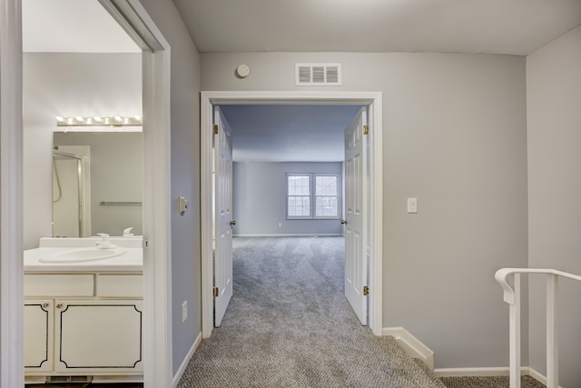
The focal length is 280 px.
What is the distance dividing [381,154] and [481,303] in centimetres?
154

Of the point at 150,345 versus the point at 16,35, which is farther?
the point at 150,345

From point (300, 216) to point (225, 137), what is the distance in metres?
5.99

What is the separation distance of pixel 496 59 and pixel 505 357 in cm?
256

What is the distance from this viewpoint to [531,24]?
1.92 meters

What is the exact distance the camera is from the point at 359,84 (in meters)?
2.30

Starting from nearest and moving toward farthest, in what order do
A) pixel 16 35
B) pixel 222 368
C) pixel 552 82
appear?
1. pixel 16 35
2. pixel 222 368
3. pixel 552 82

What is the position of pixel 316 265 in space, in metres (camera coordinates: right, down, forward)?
(0.45, 1.24, 4.77)

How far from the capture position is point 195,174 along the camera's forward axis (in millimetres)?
2150

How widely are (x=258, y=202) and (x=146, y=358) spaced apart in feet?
22.9

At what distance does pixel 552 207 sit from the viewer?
2176 millimetres

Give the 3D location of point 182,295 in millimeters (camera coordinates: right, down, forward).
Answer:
(-720, 675, 1829)

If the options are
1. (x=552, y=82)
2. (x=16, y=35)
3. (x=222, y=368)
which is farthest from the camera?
(x=552, y=82)

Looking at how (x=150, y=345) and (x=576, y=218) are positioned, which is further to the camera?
(x=576, y=218)

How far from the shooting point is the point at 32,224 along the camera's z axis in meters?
2.16

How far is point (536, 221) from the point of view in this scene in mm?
2291

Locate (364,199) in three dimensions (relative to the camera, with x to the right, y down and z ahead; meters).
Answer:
(0.66, 0.05, 2.47)

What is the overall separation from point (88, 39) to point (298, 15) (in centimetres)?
156

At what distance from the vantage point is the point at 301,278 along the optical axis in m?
3.98

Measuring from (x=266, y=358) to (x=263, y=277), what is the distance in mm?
2078

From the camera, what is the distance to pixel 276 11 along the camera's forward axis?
1.78 meters

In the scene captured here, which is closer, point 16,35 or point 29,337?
point 16,35

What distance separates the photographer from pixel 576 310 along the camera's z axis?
204cm
